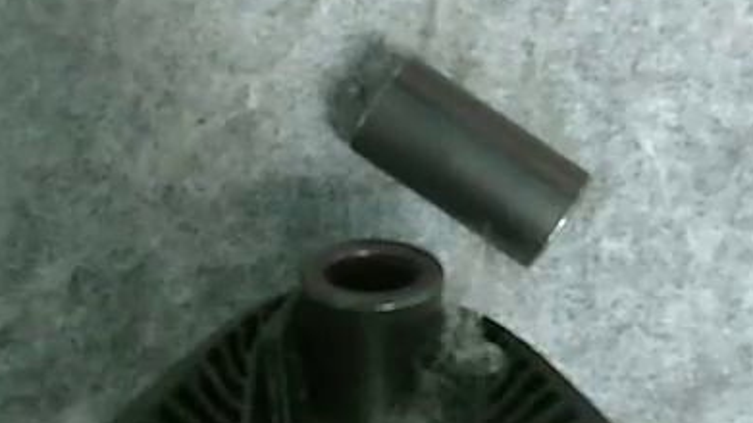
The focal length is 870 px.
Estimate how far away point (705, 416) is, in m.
0.131
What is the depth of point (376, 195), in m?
0.137
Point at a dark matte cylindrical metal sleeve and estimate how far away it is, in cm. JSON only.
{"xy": [447, 147], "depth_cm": 12.5}
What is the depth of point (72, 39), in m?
0.139
